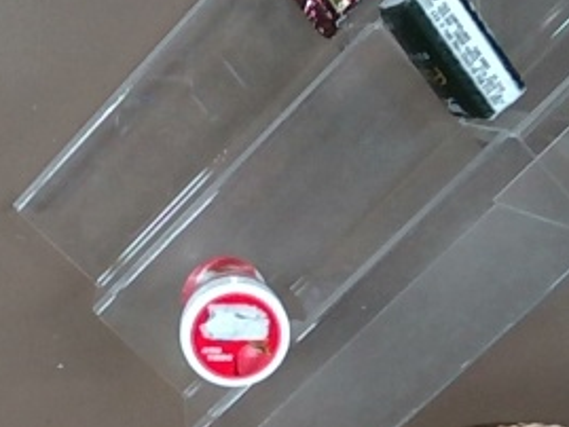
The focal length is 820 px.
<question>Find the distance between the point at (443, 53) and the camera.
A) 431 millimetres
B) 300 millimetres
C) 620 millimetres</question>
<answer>A</answer>
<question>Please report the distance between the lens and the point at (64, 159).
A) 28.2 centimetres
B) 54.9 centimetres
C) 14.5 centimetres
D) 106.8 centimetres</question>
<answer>B</answer>
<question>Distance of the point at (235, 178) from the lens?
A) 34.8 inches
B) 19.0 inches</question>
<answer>B</answer>
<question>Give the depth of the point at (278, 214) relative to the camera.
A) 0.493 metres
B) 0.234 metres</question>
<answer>A</answer>
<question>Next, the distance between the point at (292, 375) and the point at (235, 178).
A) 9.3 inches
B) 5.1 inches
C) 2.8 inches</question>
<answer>B</answer>
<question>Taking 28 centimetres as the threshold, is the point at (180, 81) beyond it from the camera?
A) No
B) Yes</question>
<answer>B</answer>
